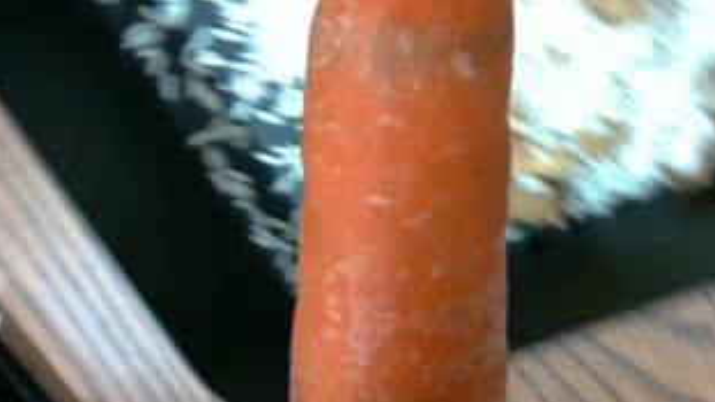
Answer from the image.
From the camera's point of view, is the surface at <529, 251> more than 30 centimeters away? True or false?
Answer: false
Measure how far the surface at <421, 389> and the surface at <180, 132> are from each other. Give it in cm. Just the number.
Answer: 15.0
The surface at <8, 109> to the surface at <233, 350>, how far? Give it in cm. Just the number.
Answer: 7.6
